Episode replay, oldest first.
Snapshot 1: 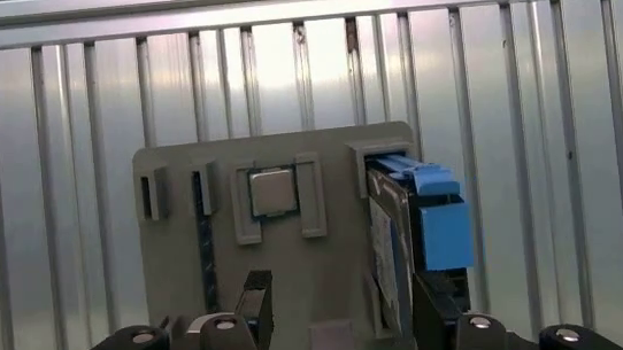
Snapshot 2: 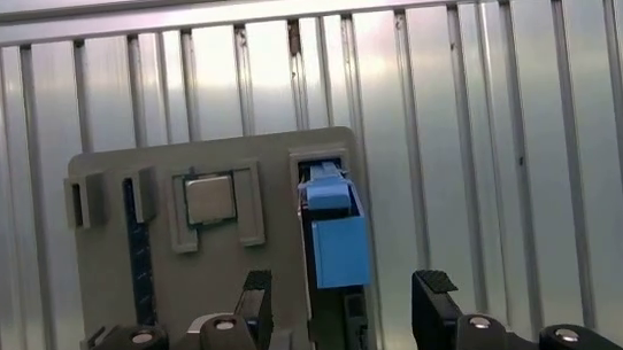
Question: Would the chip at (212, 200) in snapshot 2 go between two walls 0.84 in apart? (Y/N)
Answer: N

